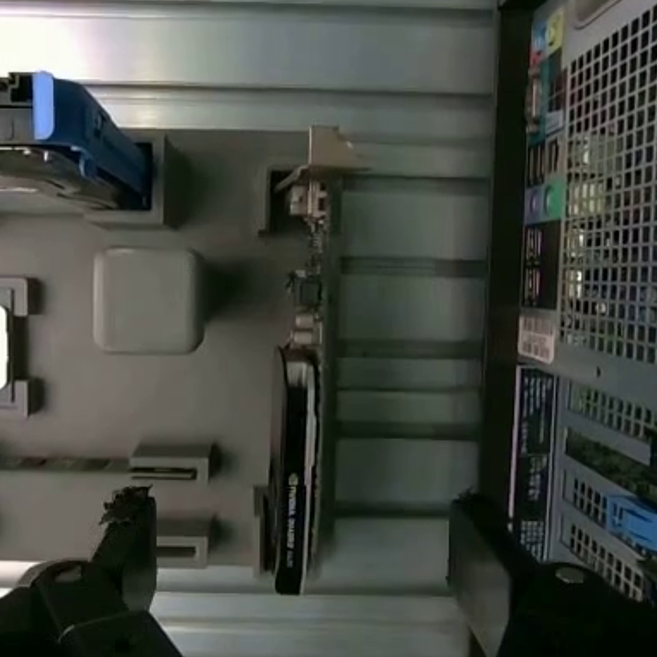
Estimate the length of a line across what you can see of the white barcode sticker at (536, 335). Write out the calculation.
Physical size ≈ 1.8 cm
Edges: (534, 359), (539, 318)
Size in the image = √((539 - 534)² + (359 - 318)²) = 41 px
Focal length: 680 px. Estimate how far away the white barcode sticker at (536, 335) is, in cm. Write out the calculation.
Distance = focal length · physical size / size in the image = 680 · 1.8 / 41 = 29.9 cm
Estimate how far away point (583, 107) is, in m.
0.254
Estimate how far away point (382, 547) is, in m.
0.334
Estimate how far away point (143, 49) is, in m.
0.321
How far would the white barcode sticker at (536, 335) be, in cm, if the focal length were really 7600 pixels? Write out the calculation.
Distance = focal length · physical size / size in the image = 7600 · 1.8 / 41 = 333.7 cm
